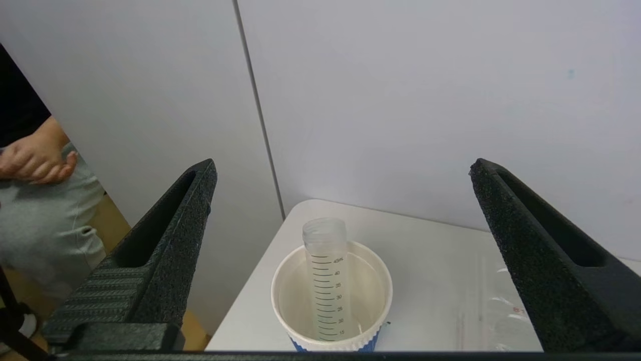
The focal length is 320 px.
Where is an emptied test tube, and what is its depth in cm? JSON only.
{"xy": [328, 310], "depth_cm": 21.9}
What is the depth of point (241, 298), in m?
0.324
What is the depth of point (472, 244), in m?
0.330
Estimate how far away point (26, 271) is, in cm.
69.4
